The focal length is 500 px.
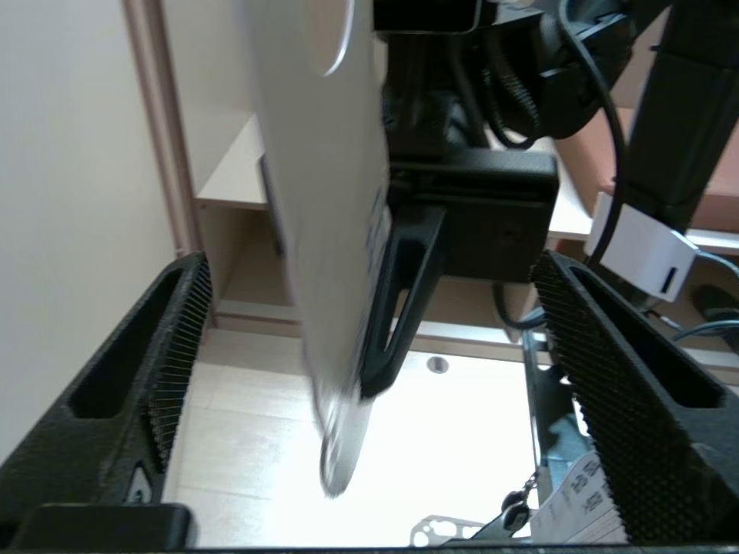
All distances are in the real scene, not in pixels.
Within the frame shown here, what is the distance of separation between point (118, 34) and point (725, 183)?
45.15 inches

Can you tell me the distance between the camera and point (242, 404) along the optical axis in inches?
43.80

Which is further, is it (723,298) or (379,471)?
(723,298)

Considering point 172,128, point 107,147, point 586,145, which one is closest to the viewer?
point 107,147

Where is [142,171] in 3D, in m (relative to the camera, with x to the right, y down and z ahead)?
(-0.383, -0.177, 0.816)

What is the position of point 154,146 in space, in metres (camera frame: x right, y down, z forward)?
(-0.393, -0.238, 0.887)

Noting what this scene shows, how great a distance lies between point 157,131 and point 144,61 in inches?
4.71

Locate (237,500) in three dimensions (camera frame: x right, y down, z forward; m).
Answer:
(-0.260, 0.440, 0.958)

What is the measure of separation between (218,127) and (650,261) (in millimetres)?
968

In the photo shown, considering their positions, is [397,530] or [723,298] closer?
[397,530]

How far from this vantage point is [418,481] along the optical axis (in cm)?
103.5

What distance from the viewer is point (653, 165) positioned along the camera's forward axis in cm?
44.4

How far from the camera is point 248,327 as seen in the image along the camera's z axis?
1284mm

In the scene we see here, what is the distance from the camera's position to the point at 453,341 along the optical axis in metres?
1.272

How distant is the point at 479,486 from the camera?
1042 mm

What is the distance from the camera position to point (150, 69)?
83.1cm

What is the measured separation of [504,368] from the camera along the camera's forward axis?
4.195ft

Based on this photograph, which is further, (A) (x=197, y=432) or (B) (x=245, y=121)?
(B) (x=245, y=121)

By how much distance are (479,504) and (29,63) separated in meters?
1.029

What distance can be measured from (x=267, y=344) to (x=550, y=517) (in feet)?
2.930

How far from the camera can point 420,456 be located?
3.531 feet

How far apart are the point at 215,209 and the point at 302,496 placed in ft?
2.193

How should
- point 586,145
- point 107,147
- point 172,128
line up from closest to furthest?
point 107,147 < point 172,128 < point 586,145
